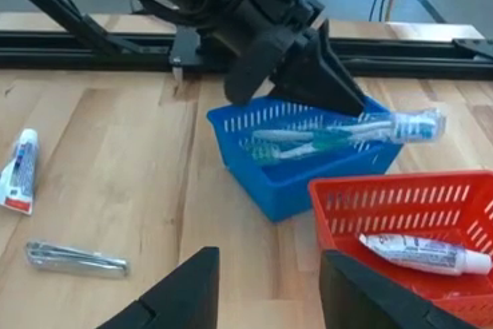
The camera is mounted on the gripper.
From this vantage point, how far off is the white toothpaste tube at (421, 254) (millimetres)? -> 320 millimetres
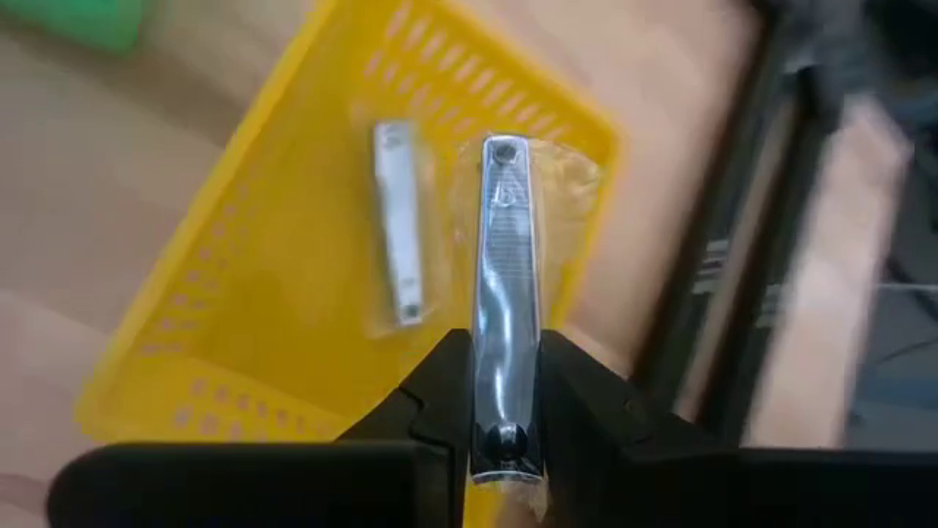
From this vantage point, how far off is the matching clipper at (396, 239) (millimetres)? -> 192 millimetres
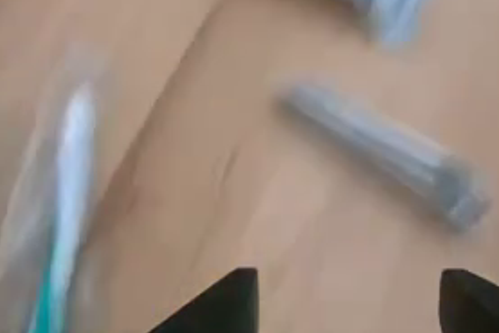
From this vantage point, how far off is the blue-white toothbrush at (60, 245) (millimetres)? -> 167 millimetres
